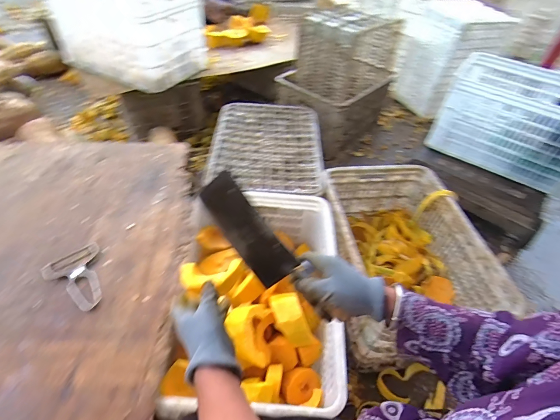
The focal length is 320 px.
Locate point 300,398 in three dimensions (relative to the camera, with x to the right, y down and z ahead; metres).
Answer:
(0.043, 0.389, 0.659)

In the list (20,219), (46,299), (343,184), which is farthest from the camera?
(343,184)

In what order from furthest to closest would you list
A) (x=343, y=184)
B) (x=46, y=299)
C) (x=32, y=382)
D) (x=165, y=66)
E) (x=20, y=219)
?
(x=165, y=66) → (x=343, y=184) → (x=20, y=219) → (x=46, y=299) → (x=32, y=382)

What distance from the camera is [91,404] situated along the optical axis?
49.6 cm

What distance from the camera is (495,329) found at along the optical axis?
38.4 centimetres

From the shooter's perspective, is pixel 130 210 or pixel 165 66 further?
pixel 165 66

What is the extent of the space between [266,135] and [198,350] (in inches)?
33.46

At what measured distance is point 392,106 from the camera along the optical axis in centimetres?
179.1

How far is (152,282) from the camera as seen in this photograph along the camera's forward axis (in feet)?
2.088

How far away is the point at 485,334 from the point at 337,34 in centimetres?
113.2

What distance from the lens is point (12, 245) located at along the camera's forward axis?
683mm

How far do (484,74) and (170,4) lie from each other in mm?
1348

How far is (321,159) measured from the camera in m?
1.003

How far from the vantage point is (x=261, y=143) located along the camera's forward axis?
42.12 inches

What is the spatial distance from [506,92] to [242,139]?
40.53 inches

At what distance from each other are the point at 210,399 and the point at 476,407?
25.2 centimetres

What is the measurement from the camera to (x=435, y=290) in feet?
3.038

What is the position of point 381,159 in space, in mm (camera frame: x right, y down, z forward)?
(473, -235, 1493)

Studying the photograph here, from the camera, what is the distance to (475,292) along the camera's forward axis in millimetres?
845

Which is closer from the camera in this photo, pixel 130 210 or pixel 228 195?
pixel 228 195

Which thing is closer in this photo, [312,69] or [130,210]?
[130,210]

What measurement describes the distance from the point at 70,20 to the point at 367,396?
1.738 meters

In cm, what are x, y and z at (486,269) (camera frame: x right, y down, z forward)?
(52.6, 15.2, 81.8)
